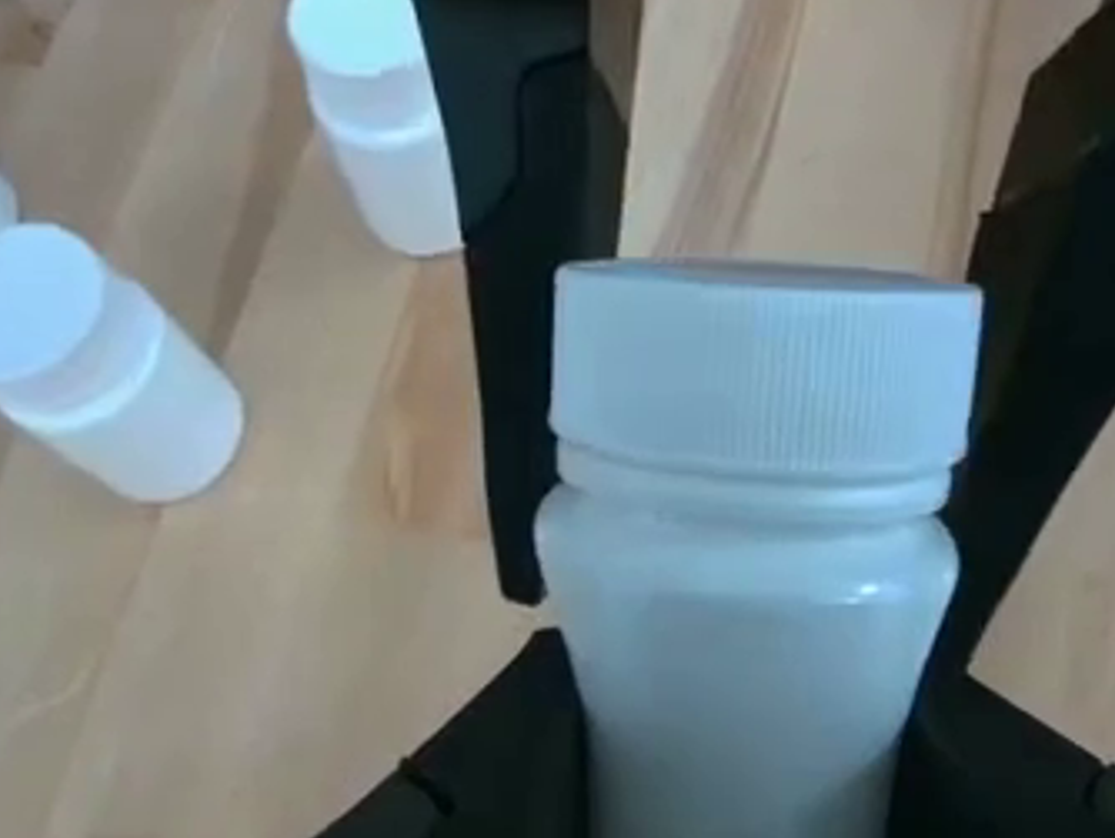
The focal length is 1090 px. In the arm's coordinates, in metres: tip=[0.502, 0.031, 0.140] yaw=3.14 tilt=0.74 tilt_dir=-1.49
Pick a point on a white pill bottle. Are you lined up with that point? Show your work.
White pill bottle: pixel (756, 612)
Spot straight below the gripper: (741, 694)
Gap right in the picture ≈ 0.001 m
Gap up in the picture ≈ -0.001 m
Picture right, in the arm's axes = (cos(yaw), sin(yaw)) = (cos(3.14), sin(3.14)) = (-1.000, 0.002)
Picture up, in the arm's axes = (-sin(yaw), cos(yaw)) = (-0.002, -1.000)
Move = gap right × picture right + gap up × picture up = 0.001 × (-1.000, 0.002) + (-0.001) × (-0.002, -1.000) = (-0.001, 0.001) m
Target = tip + move = (0.502, 0.031) + (-0.001, 0.001) = (0.501, 0.032) m
Distance to move = √((-0.001)² + 0.001²) = 0.001 m
Lined up (within 0.02 m)? 0.001 < 0.02, so yes
